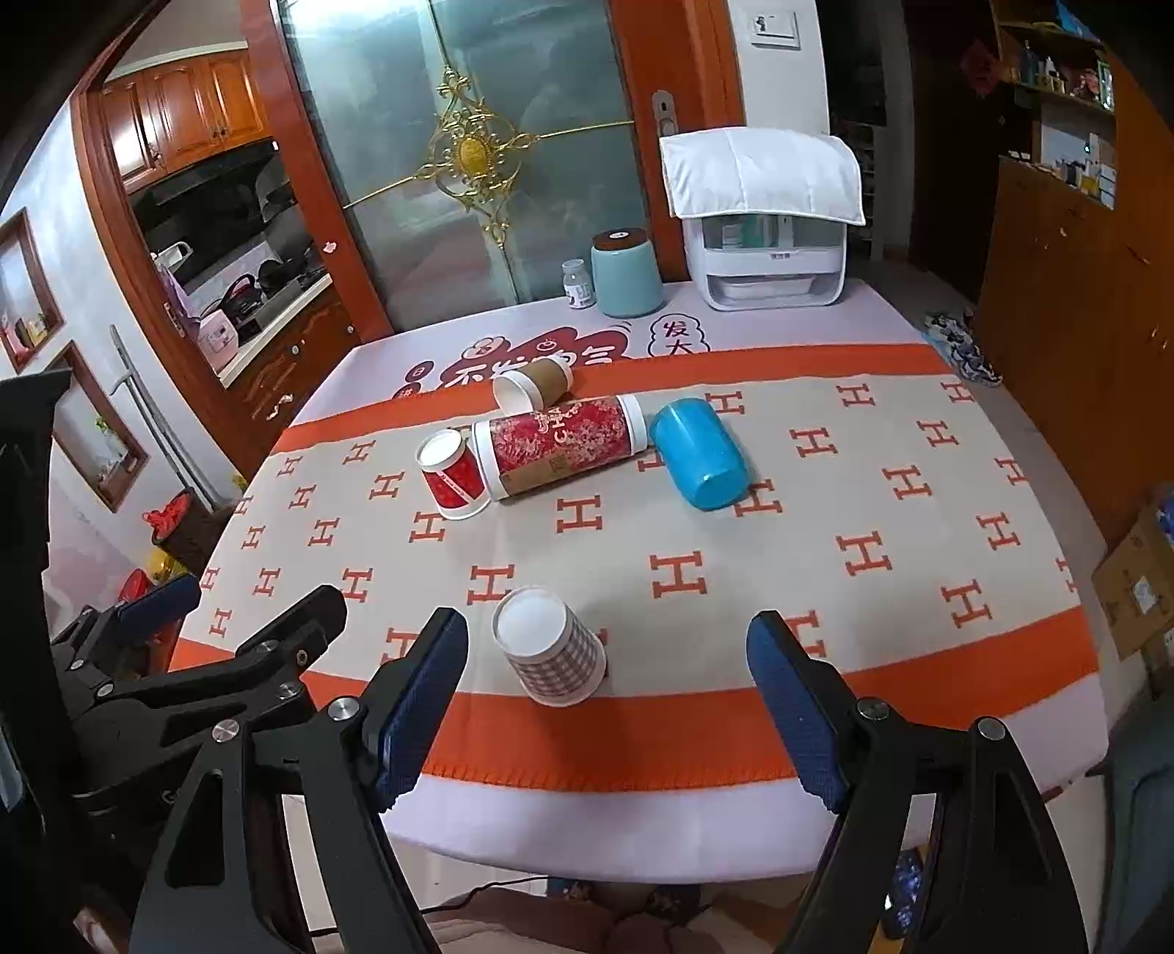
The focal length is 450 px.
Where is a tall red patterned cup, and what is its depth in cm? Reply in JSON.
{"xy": [523, 452], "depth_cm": 42.3}
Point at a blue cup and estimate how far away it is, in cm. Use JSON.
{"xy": [703, 459], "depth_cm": 39.2}
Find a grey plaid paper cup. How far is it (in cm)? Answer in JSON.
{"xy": [556, 657], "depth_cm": 27.9}
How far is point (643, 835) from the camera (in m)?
0.248
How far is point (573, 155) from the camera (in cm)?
63.2
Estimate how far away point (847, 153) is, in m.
0.440
